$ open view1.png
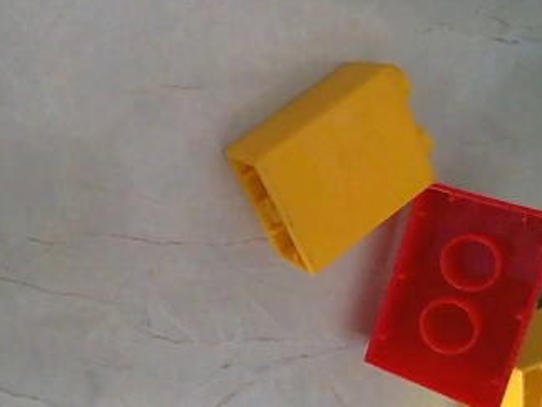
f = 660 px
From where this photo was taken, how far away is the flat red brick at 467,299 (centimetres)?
About 16.2 cm.
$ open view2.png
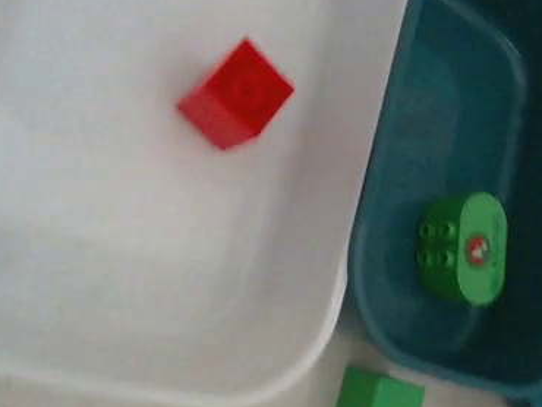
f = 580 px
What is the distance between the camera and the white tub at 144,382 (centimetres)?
About 20.4 cm.
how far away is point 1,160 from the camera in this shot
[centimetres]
About 24.2 cm.
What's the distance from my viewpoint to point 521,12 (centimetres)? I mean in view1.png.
About 18.2 cm.
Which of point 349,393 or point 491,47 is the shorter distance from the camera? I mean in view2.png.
Point 349,393.
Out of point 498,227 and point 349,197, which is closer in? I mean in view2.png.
Point 349,197.
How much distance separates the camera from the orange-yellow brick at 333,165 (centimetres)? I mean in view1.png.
About 14.4 cm.
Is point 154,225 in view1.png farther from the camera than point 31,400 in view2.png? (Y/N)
N.
